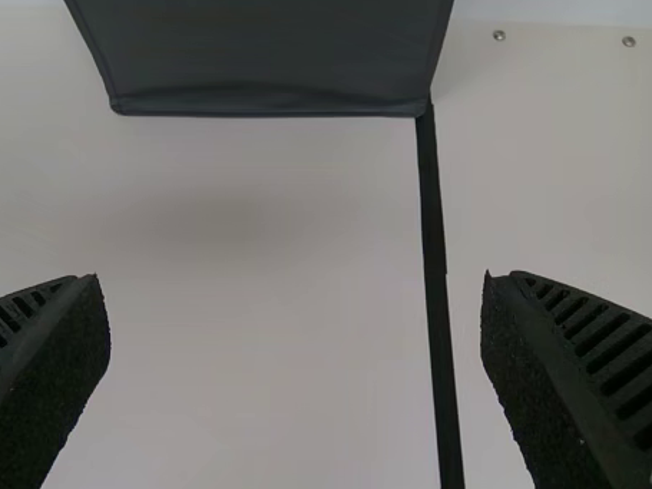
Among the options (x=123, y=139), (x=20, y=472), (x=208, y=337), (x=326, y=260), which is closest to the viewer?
(x=20, y=472)

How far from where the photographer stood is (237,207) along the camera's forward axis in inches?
19.30

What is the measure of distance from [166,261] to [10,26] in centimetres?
32.0

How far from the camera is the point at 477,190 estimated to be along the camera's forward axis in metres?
0.51

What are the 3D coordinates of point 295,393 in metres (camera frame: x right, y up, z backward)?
(-0.022, -0.112, -0.422)

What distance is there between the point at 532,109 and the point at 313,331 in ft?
1.02

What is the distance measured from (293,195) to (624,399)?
43.1 cm

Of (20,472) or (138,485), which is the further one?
(138,485)

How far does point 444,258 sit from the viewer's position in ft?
1.56

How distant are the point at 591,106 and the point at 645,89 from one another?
0.222ft

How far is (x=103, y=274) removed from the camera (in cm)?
46.0

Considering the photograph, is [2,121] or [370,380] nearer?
[370,380]

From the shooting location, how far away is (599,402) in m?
0.08

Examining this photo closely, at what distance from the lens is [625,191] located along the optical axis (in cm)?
51.2

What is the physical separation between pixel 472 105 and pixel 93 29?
343mm

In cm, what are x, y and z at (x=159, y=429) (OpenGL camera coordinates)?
(-12.1, -13.4, -40.7)

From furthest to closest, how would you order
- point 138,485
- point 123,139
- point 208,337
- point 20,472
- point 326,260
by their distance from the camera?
point 123,139
point 326,260
point 208,337
point 138,485
point 20,472

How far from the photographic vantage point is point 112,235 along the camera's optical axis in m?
0.47

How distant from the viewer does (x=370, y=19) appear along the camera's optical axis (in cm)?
43.1

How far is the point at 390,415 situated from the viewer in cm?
41.7

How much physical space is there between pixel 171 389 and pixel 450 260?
0.808 ft

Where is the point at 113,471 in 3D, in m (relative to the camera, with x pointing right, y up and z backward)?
(-0.149, -0.159, -0.394)

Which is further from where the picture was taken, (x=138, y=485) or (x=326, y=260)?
(x=326, y=260)
